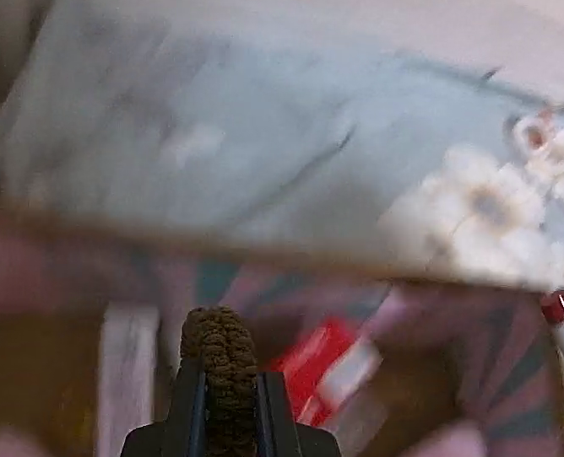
Tell me how much more distant the spot at pixel <88, 287> is than the spot at pixel <205, 342>.
=> 132 mm
how far away is the spot at pixel <83, 235> from the camera in this shot
=> 226 mm
Now find how far the spot at pixel <83, 235> is from the spot at pixel <88, 287>.
=> 42 mm
The spot at pixel <263, 257>: less than 500 mm from camera? Reply YES or NO.
=> YES
How far does the camera sit from the spot at pixel <225, 402>?
=> 114 mm
